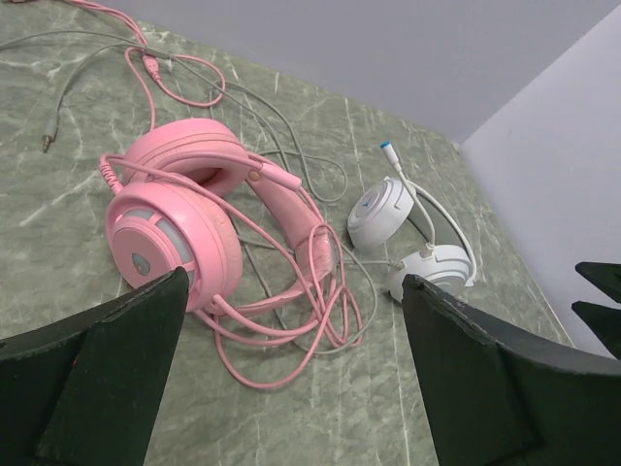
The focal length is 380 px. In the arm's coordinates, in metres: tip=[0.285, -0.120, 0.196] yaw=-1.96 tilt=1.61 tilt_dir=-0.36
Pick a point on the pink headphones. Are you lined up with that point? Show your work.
Pink headphones: at (167, 218)
Spot straight below the gripper: (162, 408)
Gap right in the image ≈ -0.047 m
Gap up in the image ≈ 0.082 m
Image right, in the arm's axes = (cos(yaw), sin(yaw)) = (cos(-1.96), sin(-1.96)) = (-0.379, -0.925)
Image up, in the arm's axes = (-sin(yaw), cos(yaw)) = (0.925, -0.379)
Move = gap right · image right + gap up · image up = -0.047 · (-0.379, -0.925) + 0.082 · (0.925, -0.379) = (0.094, 0.012) m
New position = tip + move = (0.285, -0.120) + (0.094, 0.012) = (0.379, -0.108) m
Distance to move = √(0.094² + 0.012²) = 0.095 m
Lined up (within 0.02 m)? 0.095 ≥ 0.02, so no
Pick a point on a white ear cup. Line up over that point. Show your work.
White ear cup: at (447, 267)
Spot straight below the gripper: (162, 408)
Gap right in the image ≈ 0.235 m
Gap up in the image ≈ 0.163 m
Image right, in the arm's axes = (cos(yaw), sin(yaw)) = (cos(-1.96), sin(-1.96)) = (-0.379, -0.925)
Image up, in the arm's axes = (-sin(yaw), cos(yaw)) = (0.925, -0.379)
Move = gap right · image right + gap up · image up = 0.235 · (-0.379, -0.925) + 0.163 · (0.925, -0.379) = (0.062, -0.279) m
New position = tip + move = (0.285, -0.120) + (0.062, -0.279) = (0.347, -0.399) m
Distance to move = √(0.062² + (-0.279)²) = 0.286 m
Lined up to begin with (within 0.02 m)? 0.286 ≥ 0.02, so no
